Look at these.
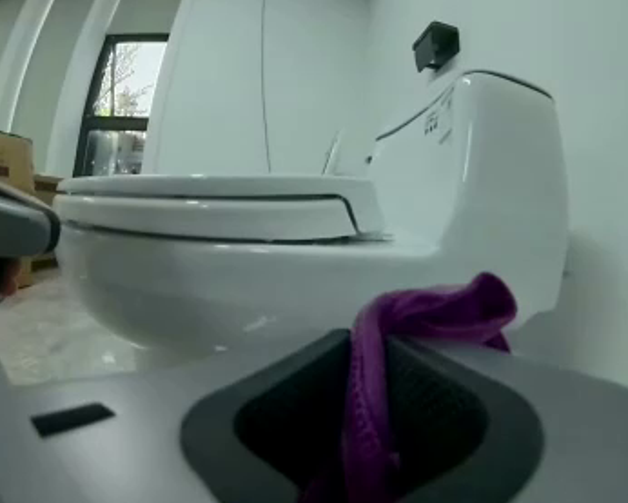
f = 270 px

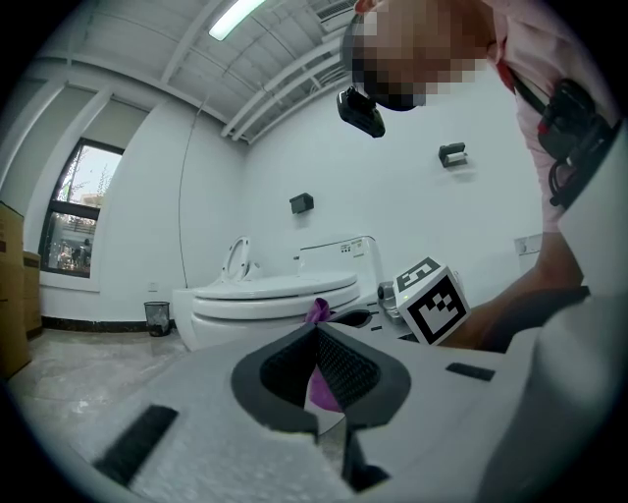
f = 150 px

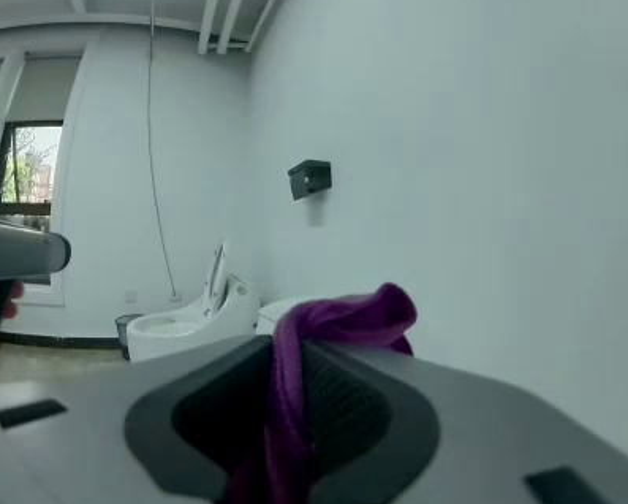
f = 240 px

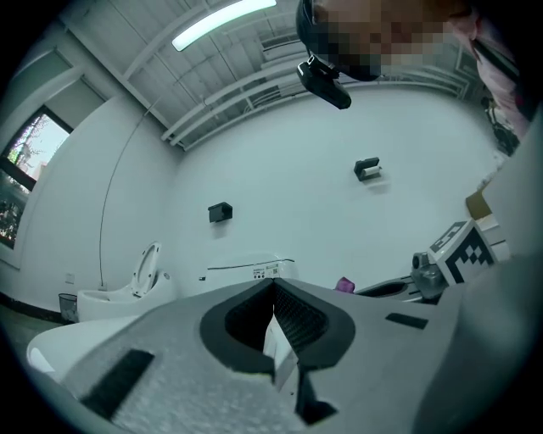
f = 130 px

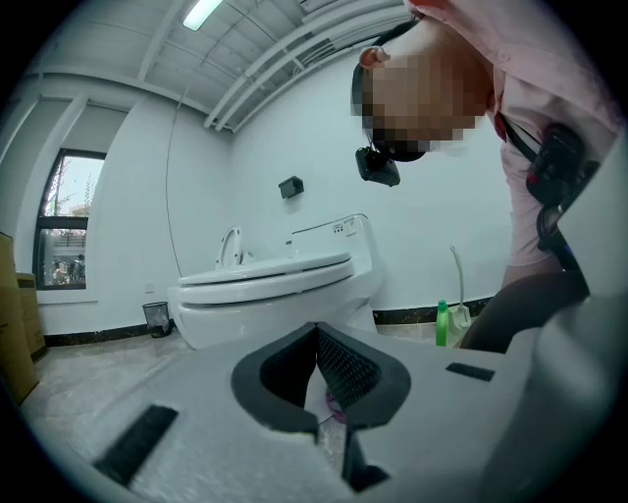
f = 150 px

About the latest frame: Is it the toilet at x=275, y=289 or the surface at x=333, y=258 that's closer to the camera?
the toilet at x=275, y=289

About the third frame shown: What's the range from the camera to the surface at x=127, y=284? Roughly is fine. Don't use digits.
fifty-seven inches

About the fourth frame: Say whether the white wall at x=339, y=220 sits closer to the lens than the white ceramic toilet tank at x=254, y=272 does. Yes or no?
no

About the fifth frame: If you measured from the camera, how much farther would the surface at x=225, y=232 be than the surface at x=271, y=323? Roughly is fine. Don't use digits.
fifty-six inches

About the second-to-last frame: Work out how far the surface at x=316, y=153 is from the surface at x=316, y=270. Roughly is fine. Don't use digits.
thirty-four inches

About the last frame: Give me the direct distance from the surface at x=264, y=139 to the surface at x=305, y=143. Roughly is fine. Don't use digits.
twenty-six inches

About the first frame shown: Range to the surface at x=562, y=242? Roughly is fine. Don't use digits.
ten inches

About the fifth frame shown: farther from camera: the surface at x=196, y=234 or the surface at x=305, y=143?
the surface at x=196, y=234

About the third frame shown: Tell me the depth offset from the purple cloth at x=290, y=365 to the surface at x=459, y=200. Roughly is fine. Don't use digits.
fifteen inches

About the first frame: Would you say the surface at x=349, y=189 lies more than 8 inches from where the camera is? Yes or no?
yes

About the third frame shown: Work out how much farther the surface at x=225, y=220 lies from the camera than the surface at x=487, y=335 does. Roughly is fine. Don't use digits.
fifty-two inches

